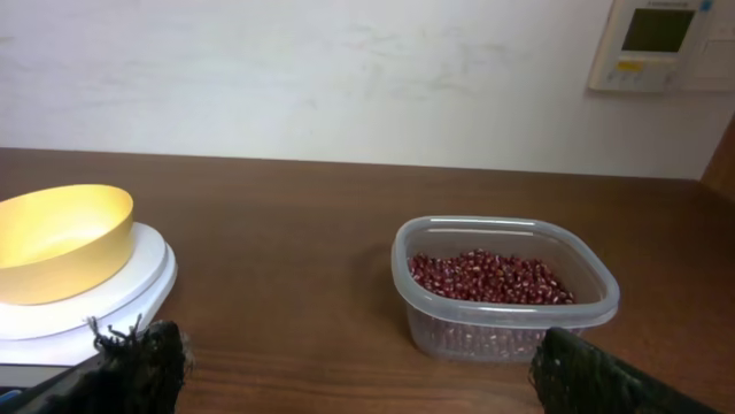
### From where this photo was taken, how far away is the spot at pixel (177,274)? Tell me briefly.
369mm or so.

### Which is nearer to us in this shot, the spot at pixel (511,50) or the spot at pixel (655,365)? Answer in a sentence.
That would be the spot at pixel (655,365).

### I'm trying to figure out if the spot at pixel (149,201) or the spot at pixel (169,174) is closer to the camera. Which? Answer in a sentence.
The spot at pixel (149,201) is closer.

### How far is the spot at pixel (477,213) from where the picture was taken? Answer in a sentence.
It's 501mm away.

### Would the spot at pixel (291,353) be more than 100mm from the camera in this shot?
yep

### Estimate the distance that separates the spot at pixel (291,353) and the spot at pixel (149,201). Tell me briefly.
Around 323mm, point to point.

